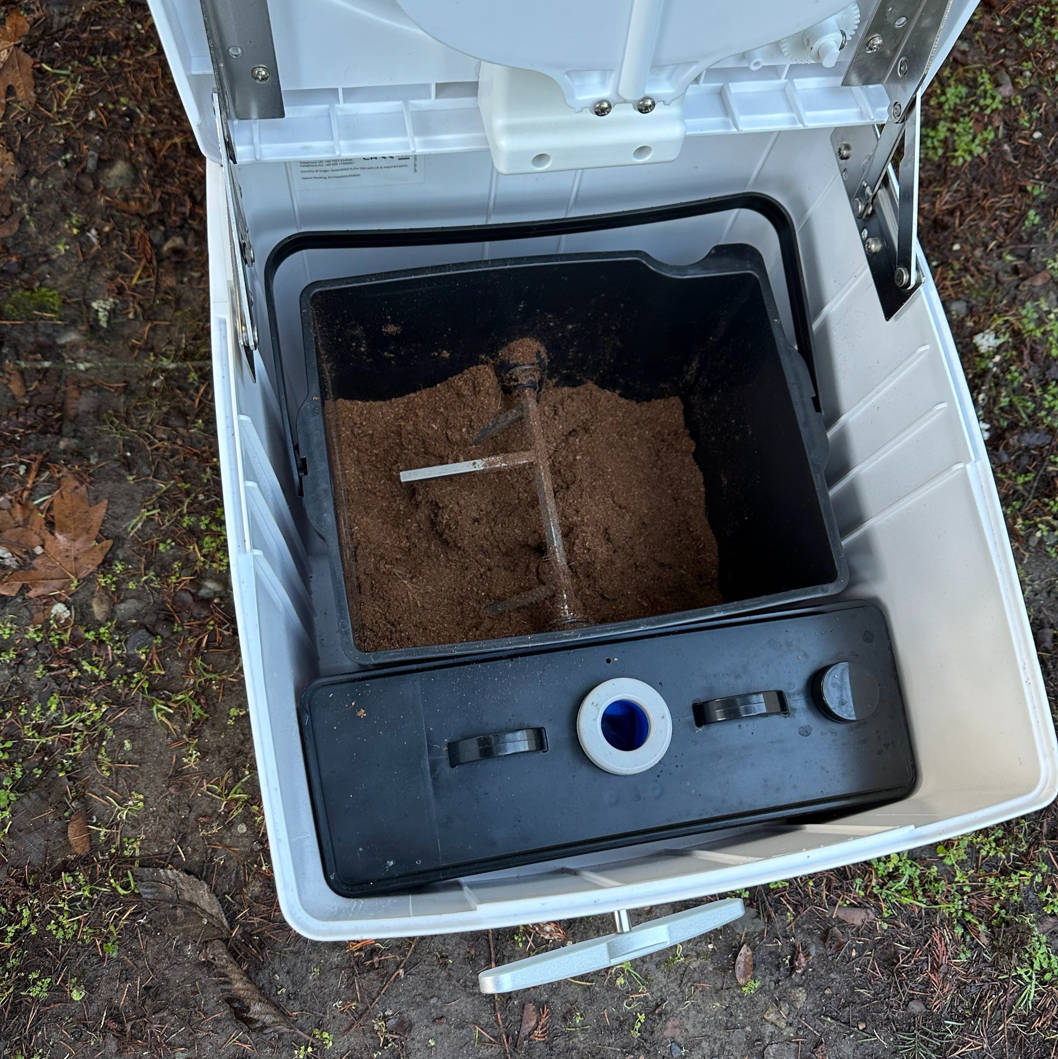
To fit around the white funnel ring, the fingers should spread 52 mm.
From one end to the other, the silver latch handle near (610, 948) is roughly 143 mm.
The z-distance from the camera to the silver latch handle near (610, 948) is 637 mm.
